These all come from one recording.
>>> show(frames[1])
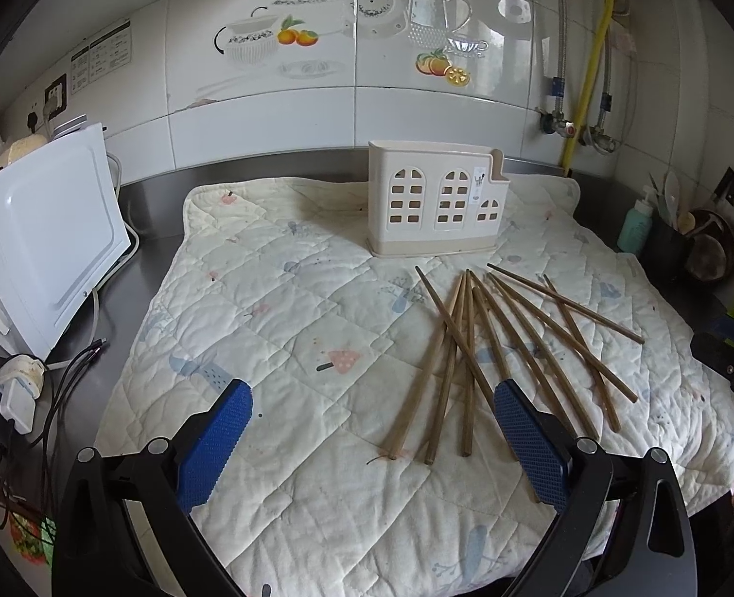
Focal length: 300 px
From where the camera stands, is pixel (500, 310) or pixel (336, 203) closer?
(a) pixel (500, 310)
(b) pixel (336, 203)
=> a
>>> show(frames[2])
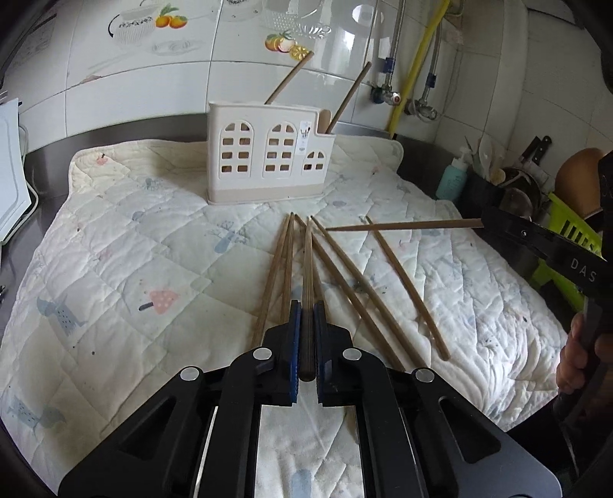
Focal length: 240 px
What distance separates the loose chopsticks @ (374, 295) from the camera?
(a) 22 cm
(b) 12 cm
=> a
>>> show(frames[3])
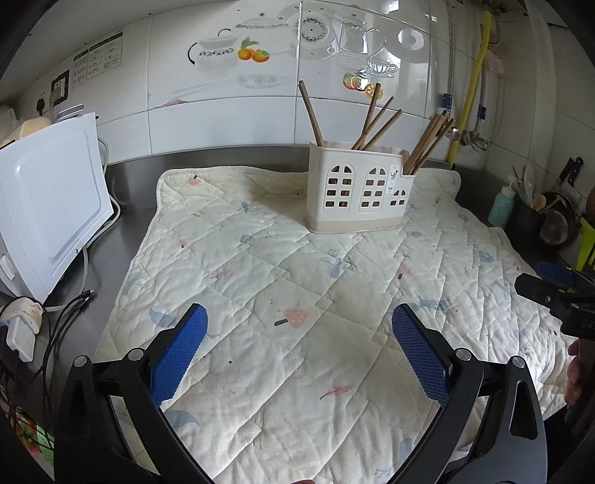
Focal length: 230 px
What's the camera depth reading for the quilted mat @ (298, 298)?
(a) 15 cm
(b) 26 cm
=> b
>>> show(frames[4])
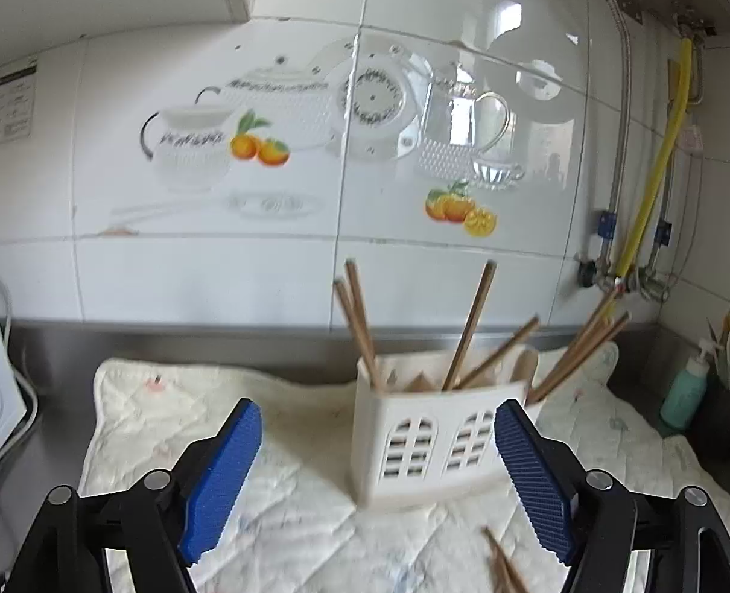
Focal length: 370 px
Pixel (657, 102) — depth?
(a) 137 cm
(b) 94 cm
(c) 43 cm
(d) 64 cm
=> c
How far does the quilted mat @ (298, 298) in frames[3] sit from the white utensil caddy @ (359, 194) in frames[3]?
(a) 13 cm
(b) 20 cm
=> b
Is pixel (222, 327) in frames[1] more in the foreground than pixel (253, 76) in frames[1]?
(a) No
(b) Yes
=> b
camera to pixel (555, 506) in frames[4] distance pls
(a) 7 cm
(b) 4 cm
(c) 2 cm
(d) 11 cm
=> a
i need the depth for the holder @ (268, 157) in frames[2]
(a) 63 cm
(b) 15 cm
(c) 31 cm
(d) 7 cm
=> c
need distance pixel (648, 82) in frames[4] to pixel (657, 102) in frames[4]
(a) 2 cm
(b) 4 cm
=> b
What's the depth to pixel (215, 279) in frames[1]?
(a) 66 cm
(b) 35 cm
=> b
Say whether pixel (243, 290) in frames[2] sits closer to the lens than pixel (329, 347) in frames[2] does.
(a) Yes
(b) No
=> b
